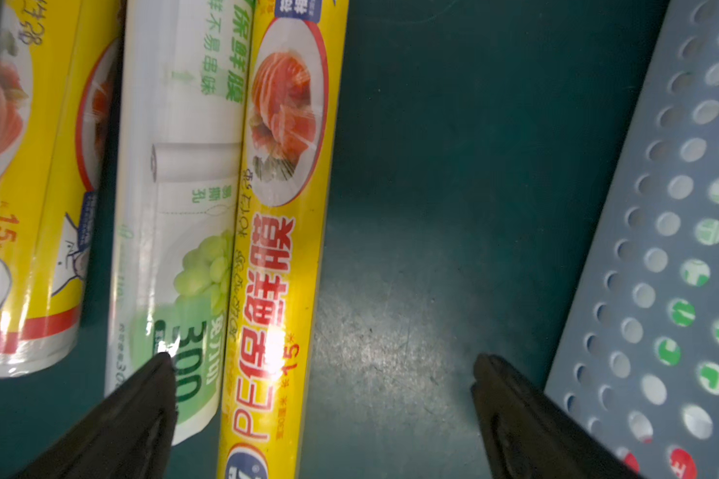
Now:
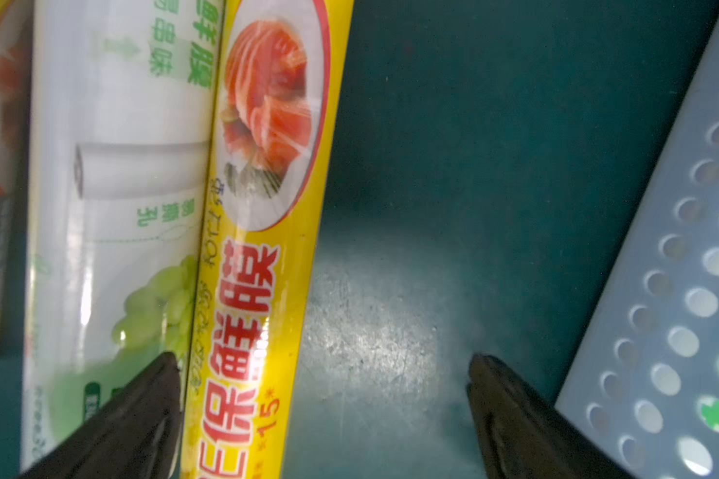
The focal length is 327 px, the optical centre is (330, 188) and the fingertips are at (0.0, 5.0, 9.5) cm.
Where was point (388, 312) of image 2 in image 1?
[391, 286]
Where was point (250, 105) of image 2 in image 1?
[270, 112]
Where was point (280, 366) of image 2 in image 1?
[298, 317]
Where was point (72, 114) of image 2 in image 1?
[149, 123]
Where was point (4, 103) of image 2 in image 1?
[97, 123]
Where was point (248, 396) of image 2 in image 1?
[274, 339]
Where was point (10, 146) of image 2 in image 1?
[99, 154]
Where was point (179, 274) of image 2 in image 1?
[220, 243]
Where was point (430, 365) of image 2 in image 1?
[431, 334]
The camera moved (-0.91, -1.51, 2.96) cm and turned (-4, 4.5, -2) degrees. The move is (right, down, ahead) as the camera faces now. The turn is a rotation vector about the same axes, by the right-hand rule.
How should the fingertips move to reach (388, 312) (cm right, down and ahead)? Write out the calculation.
In image 1: (391, 286)
Lens distortion: small
Without the rotation = (391, 286) rotated by (4, -4.5, 2) degrees = (361, 262)
Disparity in y = 262 − 312 = -50 px
Pixels from centre = 262 − 188 = 74 px
Depth = (focal length × move down − pixels from centre × move ahead) / disparity = (327 × (-1.51) − 74 × 2.96) / (-50) = (-493.77 − 219.04) / (-50) = -712.81 / (-50) = 14.3 cm
Right of the camera ≈ 2.6 cm
Down from the camera ≈ 5.1 cm
From the fingertips = (right, down, depth) − fingertips = (2.6, 5.1, 14.3) − (0.0, 5.0, 9.5) = (2.6, 0.1, 4.8) cm
Between the fingers? no
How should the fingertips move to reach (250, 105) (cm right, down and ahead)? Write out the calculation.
In image 1: (270, 112)
Lens distortion: small
Without the rotation = (270, 112) rotated by (4, -4.5, 2) degrees = (245, 83)
Disparity in y = 83 − 105 = -22 px
Pixels from centre = 83 − 188 = -105 px
Depth = (focal length × move down − pixels from centre × move ahead) / disparity = (327 × (-1.51) − (-105) × 2.96) / (-22) = (-493.77 − (-310.8)) / (-22) = -182.97 / (-22) = 8.3 cm
Right of the camera = (x − centre x) × depth / focal length = (250 − 330) × 8.3 / 327 = -2.0 cm
Down from the camera = (y − centre y) × depth / focal length = (105 − 188) × 8.3 / 327 = -2.1 cm
From the fingertips = (right, down, depth) − fingertips = (-2.0, -2.1, 8.3) − (0.0, 5.0, 9.5) = (-2.0, -7.1, -1.2) cm
Between the fingers? no
